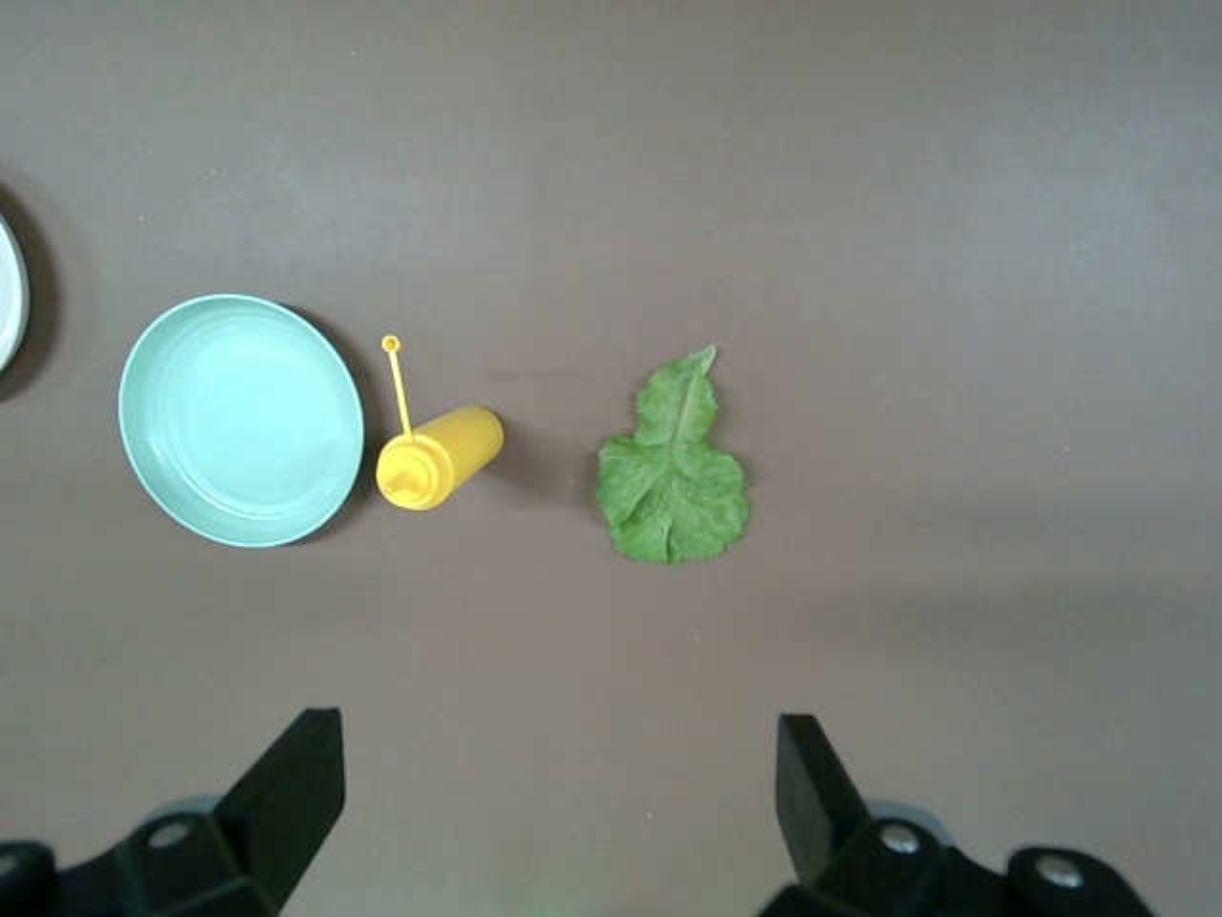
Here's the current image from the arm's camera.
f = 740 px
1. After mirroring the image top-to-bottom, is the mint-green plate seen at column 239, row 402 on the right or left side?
Left
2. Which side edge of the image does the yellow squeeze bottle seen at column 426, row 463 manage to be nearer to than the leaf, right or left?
Left
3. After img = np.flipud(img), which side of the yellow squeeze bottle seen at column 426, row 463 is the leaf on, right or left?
Right
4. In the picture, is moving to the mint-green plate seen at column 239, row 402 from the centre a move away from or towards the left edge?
Towards
